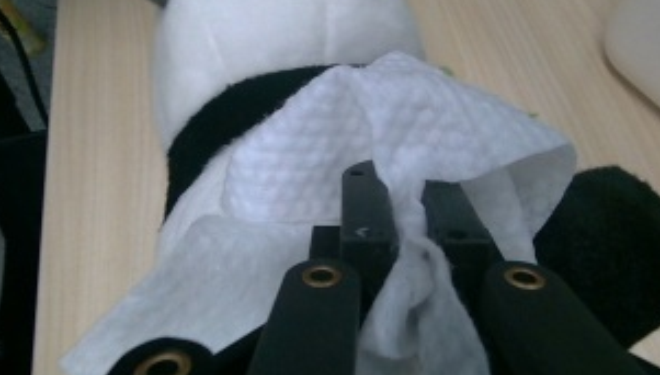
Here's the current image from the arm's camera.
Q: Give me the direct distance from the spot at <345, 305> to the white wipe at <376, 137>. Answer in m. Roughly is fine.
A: 0.05 m.
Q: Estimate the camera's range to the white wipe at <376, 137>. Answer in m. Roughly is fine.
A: 0.11 m.
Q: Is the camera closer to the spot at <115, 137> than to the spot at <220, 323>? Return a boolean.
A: False
